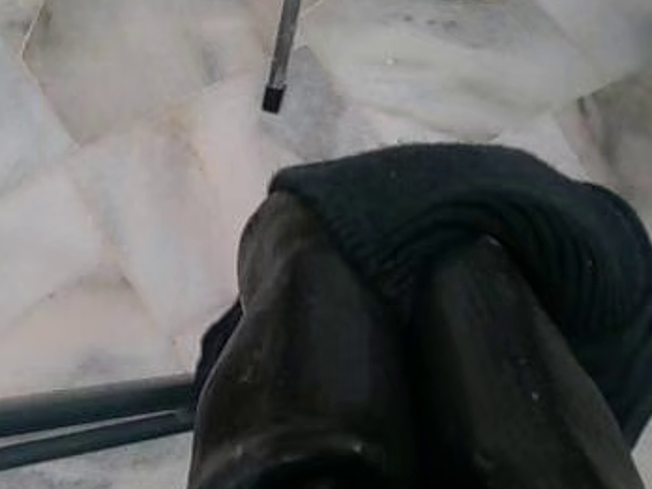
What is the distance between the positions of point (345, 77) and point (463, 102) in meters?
0.156

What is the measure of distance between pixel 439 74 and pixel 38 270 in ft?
1.880

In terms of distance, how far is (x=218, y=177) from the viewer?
94.6 cm

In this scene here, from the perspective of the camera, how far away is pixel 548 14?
3.584 ft

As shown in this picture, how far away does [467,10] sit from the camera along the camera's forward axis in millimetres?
1083

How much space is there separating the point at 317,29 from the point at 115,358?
0.518 metres

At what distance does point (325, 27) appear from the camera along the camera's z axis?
1.051 m

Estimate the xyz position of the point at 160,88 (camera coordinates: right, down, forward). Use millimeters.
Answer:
(-217, -202, 991)

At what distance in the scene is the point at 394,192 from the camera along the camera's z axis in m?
0.076

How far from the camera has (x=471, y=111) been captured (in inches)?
39.91

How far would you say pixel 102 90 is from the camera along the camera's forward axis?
98.4 cm

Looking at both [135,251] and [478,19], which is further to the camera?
[478,19]

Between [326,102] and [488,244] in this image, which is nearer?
[488,244]

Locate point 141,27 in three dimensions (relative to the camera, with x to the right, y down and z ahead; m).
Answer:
(-0.250, -0.292, 1.029)

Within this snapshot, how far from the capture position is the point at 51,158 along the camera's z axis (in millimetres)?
939

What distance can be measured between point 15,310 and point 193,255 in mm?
218

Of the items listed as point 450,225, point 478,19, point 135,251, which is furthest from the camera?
point 478,19

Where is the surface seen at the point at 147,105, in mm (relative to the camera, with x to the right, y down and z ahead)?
(-232, -178, 980)

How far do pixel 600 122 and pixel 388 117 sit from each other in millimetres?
274

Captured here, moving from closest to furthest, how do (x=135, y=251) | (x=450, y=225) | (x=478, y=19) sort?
(x=450, y=225)
(x=135, y=251)
(x=478, y=19)

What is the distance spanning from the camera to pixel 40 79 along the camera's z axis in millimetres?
984

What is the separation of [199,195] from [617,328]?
87.0cm
